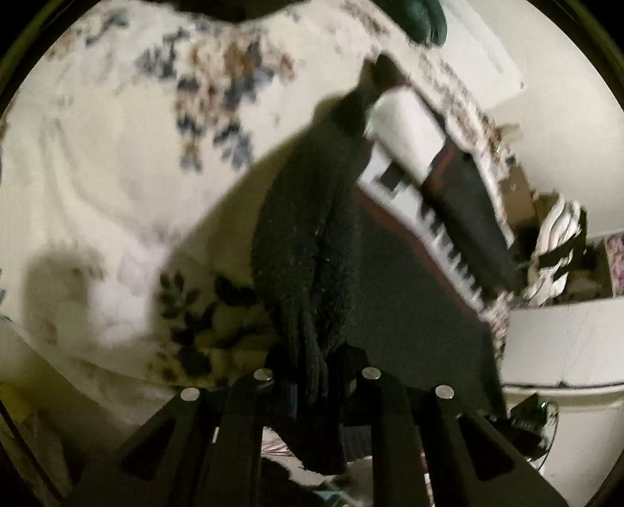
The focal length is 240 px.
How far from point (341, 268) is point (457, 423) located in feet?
0.28

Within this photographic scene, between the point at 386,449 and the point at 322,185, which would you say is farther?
the point at 322,185

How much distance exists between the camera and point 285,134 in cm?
21.5

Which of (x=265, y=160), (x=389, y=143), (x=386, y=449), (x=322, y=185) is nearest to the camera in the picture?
(x=386, y=449)

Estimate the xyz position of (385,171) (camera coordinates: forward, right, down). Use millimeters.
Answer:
(290, 96, -121)

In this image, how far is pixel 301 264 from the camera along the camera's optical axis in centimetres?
11.6

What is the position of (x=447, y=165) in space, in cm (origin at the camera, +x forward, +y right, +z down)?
(36.7, 25.0, -18.1)

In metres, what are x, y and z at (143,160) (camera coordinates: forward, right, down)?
(0.144, -0.132, -0.081)

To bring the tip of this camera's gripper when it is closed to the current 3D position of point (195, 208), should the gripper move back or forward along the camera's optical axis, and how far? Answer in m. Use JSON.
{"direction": "forward", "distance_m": 0.038}

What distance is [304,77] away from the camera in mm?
237

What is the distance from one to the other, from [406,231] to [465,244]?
0.18 m

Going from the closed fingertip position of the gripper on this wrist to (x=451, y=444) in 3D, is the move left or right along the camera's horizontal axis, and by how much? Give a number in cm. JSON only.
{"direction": "right", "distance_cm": 3.7}

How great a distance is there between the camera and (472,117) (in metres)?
0.75

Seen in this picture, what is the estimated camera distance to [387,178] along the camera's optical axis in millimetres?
290

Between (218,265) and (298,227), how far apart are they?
8.5cm

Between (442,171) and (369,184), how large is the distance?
19.0cm

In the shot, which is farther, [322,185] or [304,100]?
[304,100]

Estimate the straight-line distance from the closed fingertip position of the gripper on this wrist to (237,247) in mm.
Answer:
93

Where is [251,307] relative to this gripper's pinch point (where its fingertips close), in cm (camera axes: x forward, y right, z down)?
(5.1, -4.6, -0.2)

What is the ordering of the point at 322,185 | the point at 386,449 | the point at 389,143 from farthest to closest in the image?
the point at 389,143
the point at 322,185
the point at 386,449

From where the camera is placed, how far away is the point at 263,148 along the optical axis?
0.20 m

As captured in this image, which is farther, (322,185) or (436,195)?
(436,195)

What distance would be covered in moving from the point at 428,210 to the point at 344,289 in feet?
1.02

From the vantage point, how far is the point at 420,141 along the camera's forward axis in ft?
1.04

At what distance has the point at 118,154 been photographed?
13.1 centimetres

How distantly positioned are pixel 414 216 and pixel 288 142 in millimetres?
208

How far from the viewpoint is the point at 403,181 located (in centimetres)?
31.3
